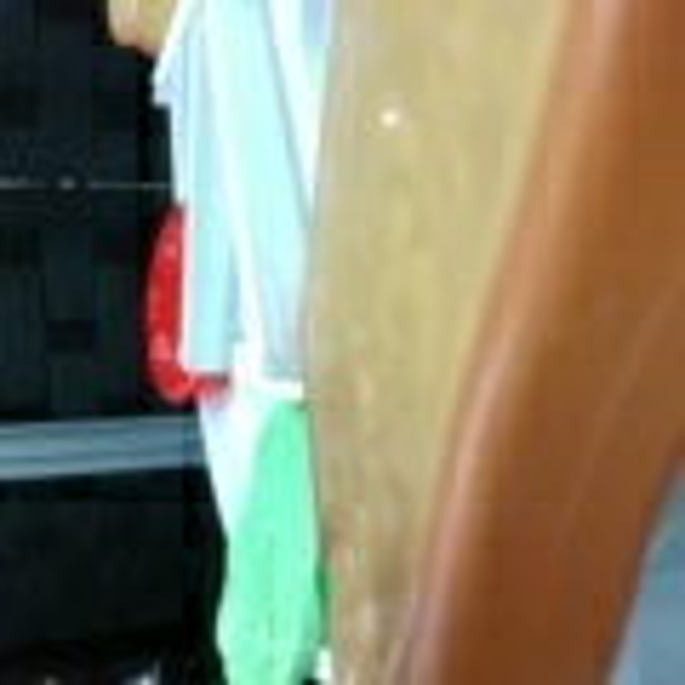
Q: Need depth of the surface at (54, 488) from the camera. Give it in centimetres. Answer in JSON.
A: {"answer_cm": 74.9}
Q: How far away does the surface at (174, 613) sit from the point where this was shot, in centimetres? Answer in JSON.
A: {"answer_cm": 84.4}
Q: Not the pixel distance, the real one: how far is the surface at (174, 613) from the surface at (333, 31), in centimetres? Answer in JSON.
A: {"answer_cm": 81.4}
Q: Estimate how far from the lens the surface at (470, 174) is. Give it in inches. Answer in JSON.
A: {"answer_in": 1.9}
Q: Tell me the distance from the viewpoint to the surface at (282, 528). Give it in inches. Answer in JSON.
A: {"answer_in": 6.6}
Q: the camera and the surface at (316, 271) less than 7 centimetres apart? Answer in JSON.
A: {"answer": false}
